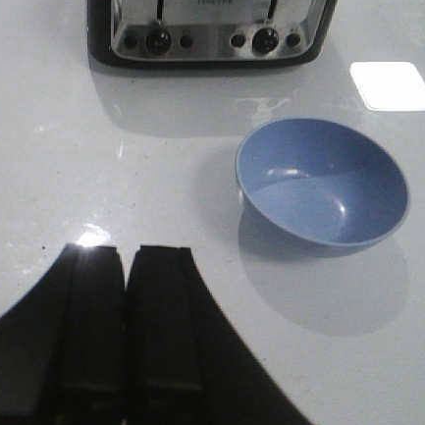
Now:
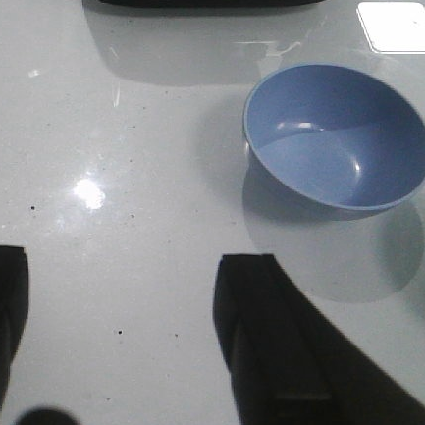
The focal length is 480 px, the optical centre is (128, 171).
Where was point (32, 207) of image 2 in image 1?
[43, 247]
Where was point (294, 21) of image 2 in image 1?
[281, 80]
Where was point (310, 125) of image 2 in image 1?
[298, 171]
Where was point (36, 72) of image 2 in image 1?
[46, 126]
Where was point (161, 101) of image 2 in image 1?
[161, 151]
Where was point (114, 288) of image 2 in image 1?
hidden
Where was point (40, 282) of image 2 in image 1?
hidden
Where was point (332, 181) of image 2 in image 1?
[320, 222]
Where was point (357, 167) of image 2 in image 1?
[342, 209]
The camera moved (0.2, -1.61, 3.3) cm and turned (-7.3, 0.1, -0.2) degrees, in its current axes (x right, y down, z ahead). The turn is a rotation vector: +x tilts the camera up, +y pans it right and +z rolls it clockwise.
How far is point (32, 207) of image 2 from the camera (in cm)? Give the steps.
Same point in image 1: (43, 247)
Lens distortion: small
Without the rotation = (43, 247) rotated by (7.3, -0.1, 0.2) degrees = (43, 185)
Shift in y = 185 - 207 = -22 px
Pixels from centre = 185 - 171 = 14 px
Depth = (focal length · move down - pixels from centre · move ahead) / shift = (480 · (-1.61) - 14 · 3.3) / (-22) = (-772.8 - 46.2) / (-22) = -819 / (-22) = 37.2 cm
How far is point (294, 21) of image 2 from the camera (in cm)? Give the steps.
Same point in image 1: (281, 80)
Lens distortion: small
Without the rotation = (281, 80) rotated by (7.3, -0.1, 0.2) degrees = (286, 15)
Shift in x = 286 - 294 = -8 px, too small to triangulate
Estimated depth ≈ 50.2 cm
